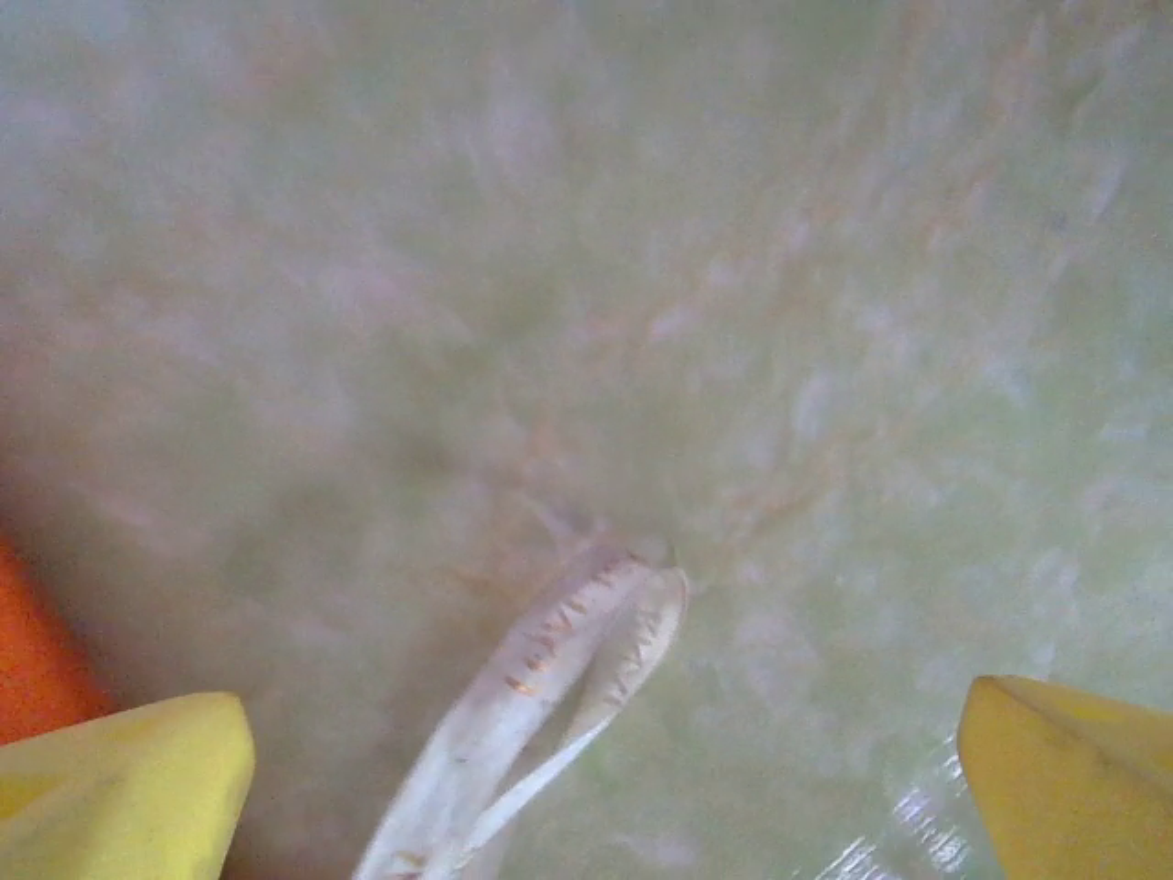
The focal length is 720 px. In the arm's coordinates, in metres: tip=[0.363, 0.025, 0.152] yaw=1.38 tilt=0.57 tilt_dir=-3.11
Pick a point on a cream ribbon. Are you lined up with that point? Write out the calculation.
Cream ribbon: at (605, 624)
Going straight down, the gripper lands at: (664, 604)
Offset right in the picture ≈ -0.018 m
Offset up in the picture ≈ -0.006 m
Picture right, in the arm's axes = (cos(yaw), sin(yaw)) = (cos(1.38), sin(1.38)) = (0.190, 0.982)
Picture up, in the arm's axes = (-sin(yaw), cos(yaw)) = (-0.982, 0.190)
Move = offset right × picture right + offset up × picture up = -0.018 × (0.190, 0.982) + (-0.006) × (-0.982, 0.190) = (0.002, -0.019) m
Goal = tip + move = (0.363, 0.025) + (0.002, -0.019) = (0.365, 0.006) m
Distance to move = √(0.002² + (-0.019)²) = 0.019 m
Lined up (within 0.02 m)? 0.019 < 0.02, so yes
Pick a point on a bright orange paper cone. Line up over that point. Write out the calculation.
Bright orange paper cone: at (50, 692)
Going straight down, the gripper lands at: (664, 604)
Offset right in the picture ≈ -0.197 m
Offset up in the picture ≈ -0.024 m
Picture right, in the arm's axes = (cos(yaw), sin(yaw)) = (cos(1.38), sin(1.38)) = (0.190, 0.982)
Picture up, in the arm's axes = (-sin(yaw), cos(yaw)) = (-0.982, 0.190)
Move = offset right × picture right + offset up × picture up = -0.197 × (0.190, 0.982) + (-0.024) × (-0.982, 0.190) = (-0.014, -0.198) m
Goal = tip + move = (0.363, 0.025) + (-0.014, -0.198) = (0.349, -0.173) m
Distance to move = √((-0.014)² + (-0.198)²) = 0.198 m
Already lined up (within 0.02 m)? 0.198 ≥ 0.02, so no
